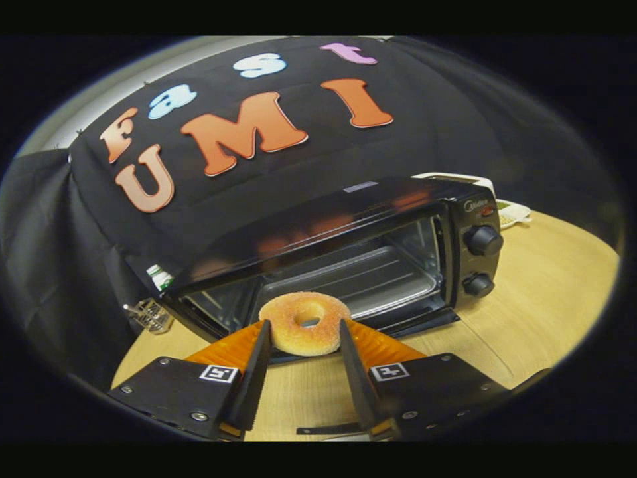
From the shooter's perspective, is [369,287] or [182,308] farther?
[369,287]

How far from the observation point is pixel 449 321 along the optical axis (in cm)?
20.5

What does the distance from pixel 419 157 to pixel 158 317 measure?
103.6 centimetres

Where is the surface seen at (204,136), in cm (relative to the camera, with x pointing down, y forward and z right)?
(-40.9, 58.5, -37.9)

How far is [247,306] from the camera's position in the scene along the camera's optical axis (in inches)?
12.56

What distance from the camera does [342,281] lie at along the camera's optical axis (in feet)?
0.988

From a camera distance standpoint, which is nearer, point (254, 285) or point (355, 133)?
point (254, 285)

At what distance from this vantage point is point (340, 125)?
608 millimetres

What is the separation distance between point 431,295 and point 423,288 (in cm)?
1.5

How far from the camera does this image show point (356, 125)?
2.008 ft

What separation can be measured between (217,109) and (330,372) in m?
0.842

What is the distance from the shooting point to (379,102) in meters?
0.570

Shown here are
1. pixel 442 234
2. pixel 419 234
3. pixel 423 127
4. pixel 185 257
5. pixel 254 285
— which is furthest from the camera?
pixel 185 257

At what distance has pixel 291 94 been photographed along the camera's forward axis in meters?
0.546

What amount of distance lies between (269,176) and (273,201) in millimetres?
98

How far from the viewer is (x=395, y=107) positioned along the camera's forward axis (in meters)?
0.578

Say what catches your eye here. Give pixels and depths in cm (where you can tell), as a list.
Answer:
- oven door [413,324]: 22.6 cm
- black toaster oven [340,219]
- wooden table [539,293]
- metal tray [366,282]: 27.8 cm
- sugar-coated donut [306,324]

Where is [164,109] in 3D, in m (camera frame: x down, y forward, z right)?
(-0.578, 0.499, -0.564)
